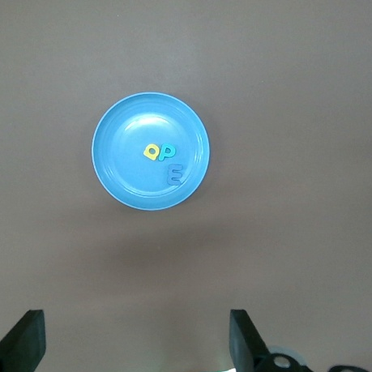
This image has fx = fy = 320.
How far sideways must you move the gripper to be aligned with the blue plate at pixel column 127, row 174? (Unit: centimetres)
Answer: For the blue plate at pixel column 127, row 174: 4.4 cm left.
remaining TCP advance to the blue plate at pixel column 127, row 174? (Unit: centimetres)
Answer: Still 39.5 cm.
